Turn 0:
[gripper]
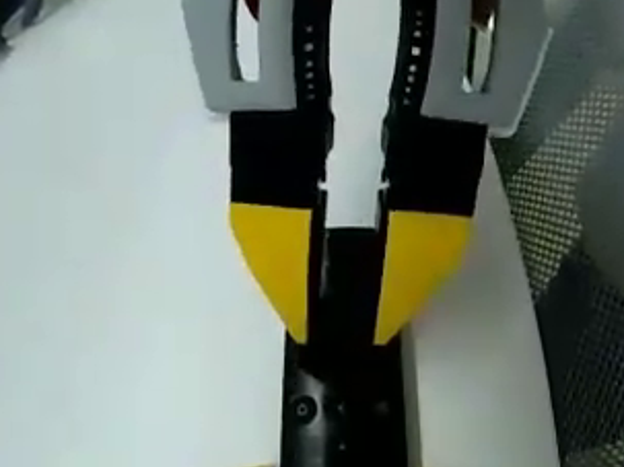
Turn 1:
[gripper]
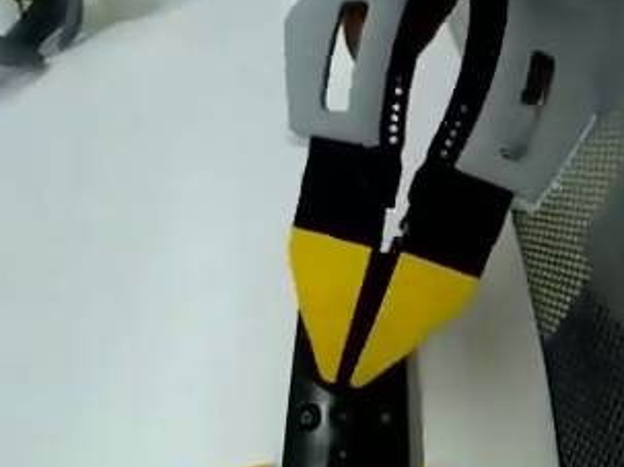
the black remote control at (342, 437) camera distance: 11.3 centimetres
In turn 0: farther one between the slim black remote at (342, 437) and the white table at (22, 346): The white table
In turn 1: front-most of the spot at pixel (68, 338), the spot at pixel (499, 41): The spot at pixel (499, 41)
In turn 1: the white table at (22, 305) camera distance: 17.5 centimetres
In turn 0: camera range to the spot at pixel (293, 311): 11.3 centimetres
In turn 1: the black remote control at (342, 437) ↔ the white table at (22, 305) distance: 16.4 centimetres
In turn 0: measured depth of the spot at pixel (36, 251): 18.3 centimetres
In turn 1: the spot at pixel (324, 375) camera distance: 12.1 centimetres
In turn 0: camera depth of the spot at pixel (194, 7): 8.1 centimetres
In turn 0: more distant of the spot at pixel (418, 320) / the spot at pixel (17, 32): The spot at pixel (17, 32)
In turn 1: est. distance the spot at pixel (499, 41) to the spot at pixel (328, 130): 4.5 centimetres
